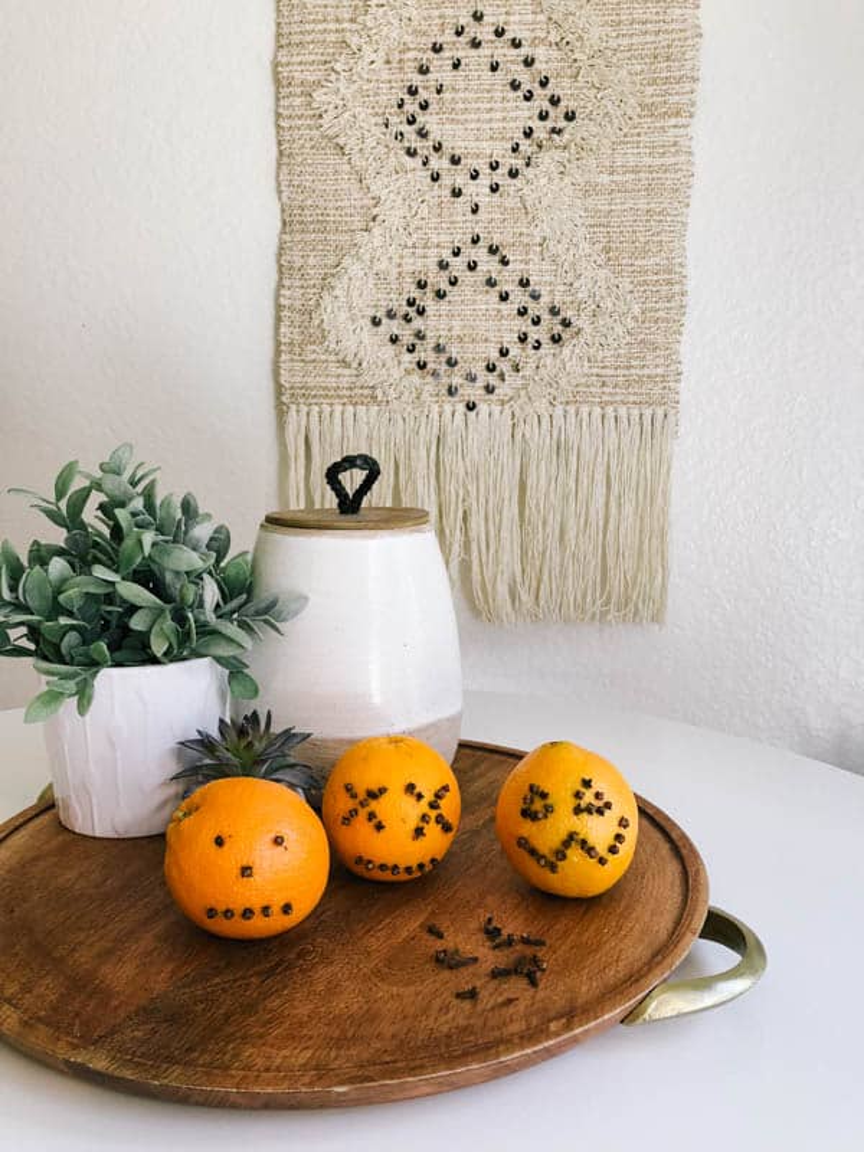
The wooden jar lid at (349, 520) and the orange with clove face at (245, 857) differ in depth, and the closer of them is the orange with clove face.
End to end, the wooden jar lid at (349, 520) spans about ten centimetres.
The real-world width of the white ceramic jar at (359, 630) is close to twelve centimetres.
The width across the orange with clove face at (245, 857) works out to eight centimetres.
